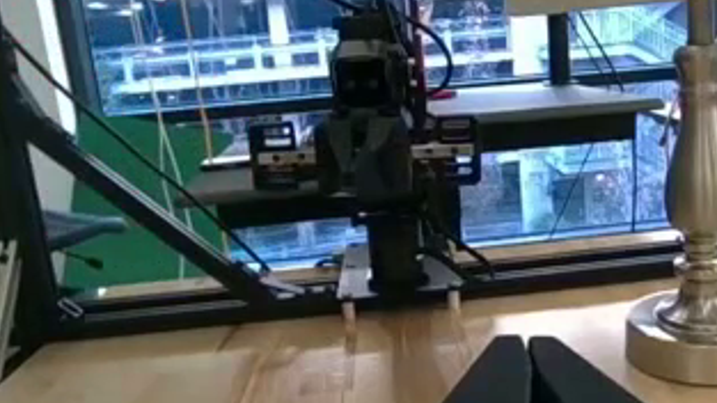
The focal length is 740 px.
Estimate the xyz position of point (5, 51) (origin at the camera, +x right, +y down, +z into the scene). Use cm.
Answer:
(-32.0, -13.7, 74.5)

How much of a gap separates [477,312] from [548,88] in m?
0.878

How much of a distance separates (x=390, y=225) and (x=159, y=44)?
3209 millimetres

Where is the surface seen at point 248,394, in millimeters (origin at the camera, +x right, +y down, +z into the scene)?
(-85, 156, 607)

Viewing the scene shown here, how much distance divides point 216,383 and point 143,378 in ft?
0.246

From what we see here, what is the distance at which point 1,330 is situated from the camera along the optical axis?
28.65 inches

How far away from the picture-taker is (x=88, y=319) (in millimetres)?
789

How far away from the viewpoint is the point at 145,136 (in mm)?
3738

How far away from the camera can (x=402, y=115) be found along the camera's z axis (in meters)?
0.597

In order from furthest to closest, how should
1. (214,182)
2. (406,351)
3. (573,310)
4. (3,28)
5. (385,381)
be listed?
(214,182) → (3,28) → (573,310) → (406,351) → (385,381)

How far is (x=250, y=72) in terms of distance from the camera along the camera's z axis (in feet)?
12.113

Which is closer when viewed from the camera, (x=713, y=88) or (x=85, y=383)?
(x=713, y=88)

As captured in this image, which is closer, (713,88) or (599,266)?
(713,88)

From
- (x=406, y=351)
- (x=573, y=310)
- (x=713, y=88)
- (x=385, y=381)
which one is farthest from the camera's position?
(x=573, y=310)

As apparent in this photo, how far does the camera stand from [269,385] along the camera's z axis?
616mm

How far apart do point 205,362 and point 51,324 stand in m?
0.194

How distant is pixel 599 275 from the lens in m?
0.756

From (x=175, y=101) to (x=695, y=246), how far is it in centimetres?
343.1

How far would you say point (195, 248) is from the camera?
774mm

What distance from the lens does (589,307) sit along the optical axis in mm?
696

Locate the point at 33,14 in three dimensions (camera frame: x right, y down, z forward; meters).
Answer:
(-1.419, -0.823, 3.573)

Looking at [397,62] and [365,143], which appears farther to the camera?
[397,62]

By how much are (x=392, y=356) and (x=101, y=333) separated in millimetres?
319
